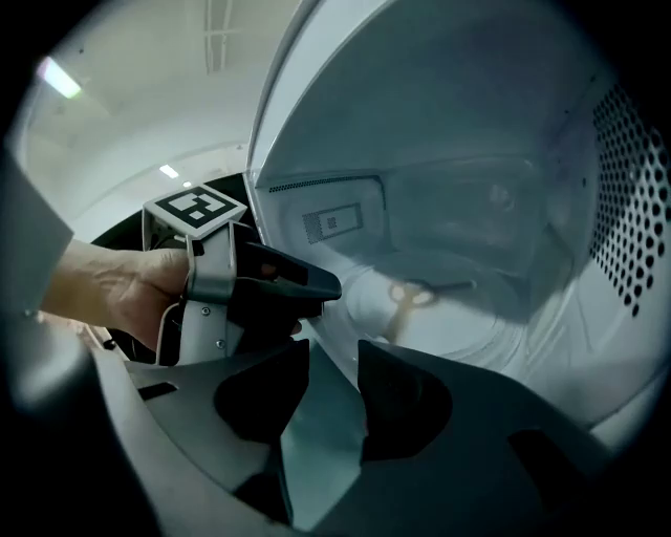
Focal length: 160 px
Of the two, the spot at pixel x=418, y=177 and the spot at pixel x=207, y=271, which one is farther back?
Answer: The spot at pixel x=418, y=177
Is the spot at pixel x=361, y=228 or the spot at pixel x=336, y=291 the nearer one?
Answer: The spot at pixel x=336, y=291
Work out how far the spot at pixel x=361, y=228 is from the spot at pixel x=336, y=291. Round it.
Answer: Approximately 0.23 m
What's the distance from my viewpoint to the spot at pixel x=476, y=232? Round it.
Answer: Approximately 0.21 m
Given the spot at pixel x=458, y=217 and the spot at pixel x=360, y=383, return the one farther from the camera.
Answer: The spot at pixel x=458, y=217
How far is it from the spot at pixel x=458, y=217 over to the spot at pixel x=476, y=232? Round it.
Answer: Approximately 0.04 m
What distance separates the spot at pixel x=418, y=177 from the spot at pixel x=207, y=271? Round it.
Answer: Approximately 0.33 m
